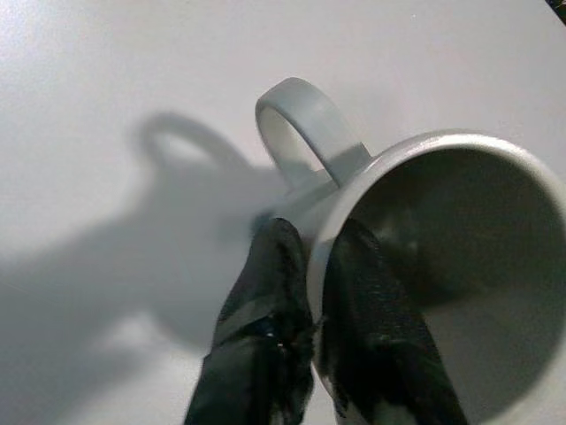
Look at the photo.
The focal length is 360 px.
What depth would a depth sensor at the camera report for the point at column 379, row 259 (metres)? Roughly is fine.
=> 0.07
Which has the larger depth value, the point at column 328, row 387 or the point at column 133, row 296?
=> point at column 133, row 296
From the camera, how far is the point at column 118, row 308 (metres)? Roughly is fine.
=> 0.14
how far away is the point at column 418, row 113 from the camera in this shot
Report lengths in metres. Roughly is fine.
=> 0.23
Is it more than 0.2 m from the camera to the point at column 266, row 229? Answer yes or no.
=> No.
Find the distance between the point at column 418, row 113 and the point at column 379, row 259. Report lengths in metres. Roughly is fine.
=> 0.18
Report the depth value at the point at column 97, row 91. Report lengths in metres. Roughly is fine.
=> 0.15
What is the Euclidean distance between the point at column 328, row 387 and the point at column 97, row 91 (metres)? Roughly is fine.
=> 0.14
